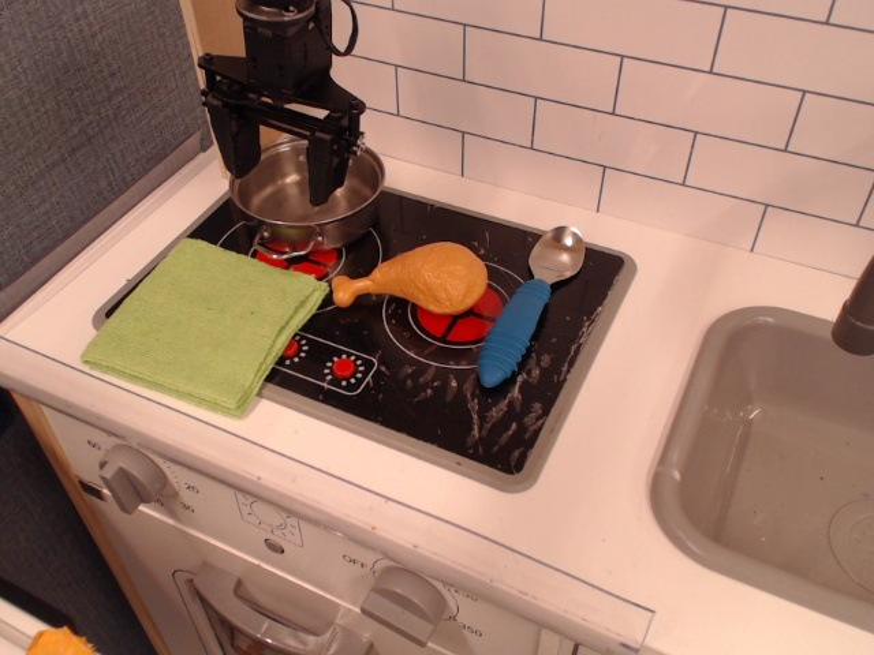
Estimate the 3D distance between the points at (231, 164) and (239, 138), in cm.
1.6
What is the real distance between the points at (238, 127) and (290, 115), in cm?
3.6
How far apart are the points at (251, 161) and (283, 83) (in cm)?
8.1
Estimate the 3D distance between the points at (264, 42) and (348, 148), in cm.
6.9
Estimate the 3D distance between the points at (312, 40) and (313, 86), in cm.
2.5
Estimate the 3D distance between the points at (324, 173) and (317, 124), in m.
0.027
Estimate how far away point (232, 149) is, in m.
0.486
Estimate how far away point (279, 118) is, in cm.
46.7
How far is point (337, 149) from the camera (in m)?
0.462
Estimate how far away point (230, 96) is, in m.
0.471
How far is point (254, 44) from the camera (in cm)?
43.4
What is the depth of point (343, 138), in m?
0.457
